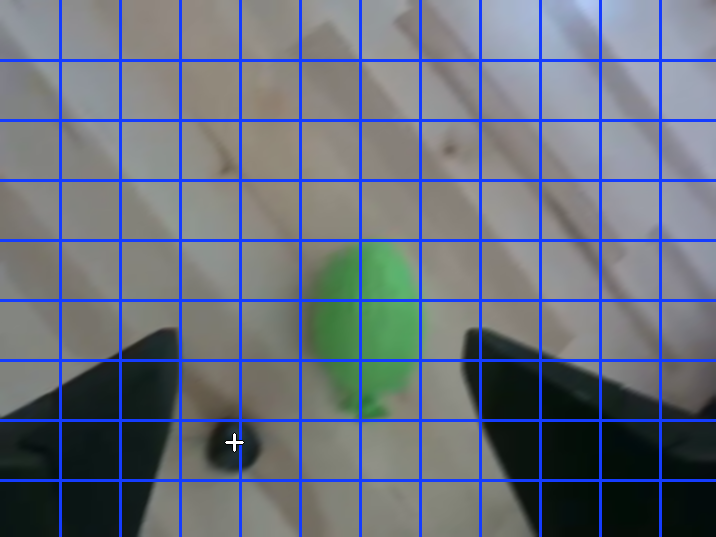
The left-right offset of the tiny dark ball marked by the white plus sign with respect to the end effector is 3.5 cm left.
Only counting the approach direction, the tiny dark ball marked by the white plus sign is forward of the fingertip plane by 8.1 cm.
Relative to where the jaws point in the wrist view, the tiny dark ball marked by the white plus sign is 9.5 cm down.
